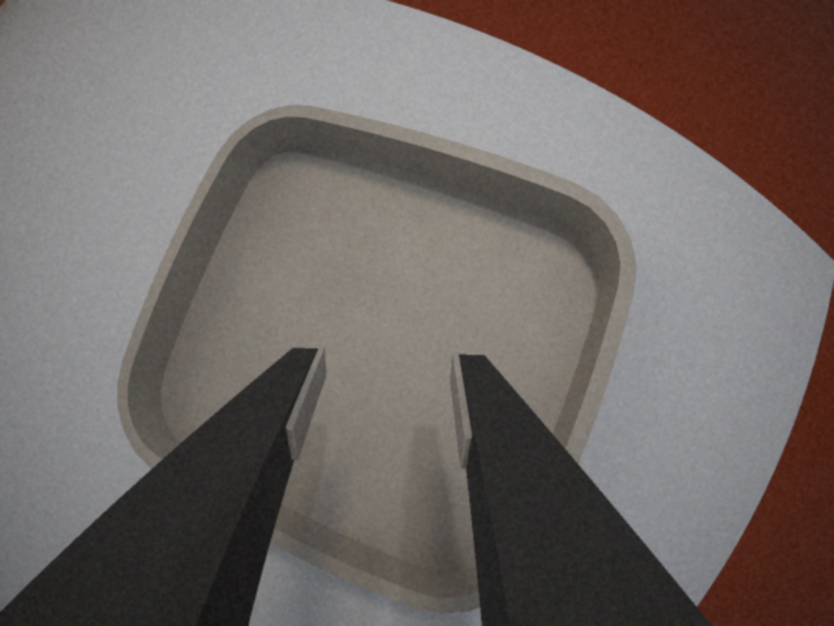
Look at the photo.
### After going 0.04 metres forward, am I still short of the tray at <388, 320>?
Yep

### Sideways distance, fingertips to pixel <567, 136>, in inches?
3.5 inches right

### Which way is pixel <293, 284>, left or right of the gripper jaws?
Left

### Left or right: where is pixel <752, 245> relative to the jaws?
Right

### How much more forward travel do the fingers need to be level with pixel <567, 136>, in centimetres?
12.6 centimetres

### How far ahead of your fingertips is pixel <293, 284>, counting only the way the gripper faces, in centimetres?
8.6 centimetres

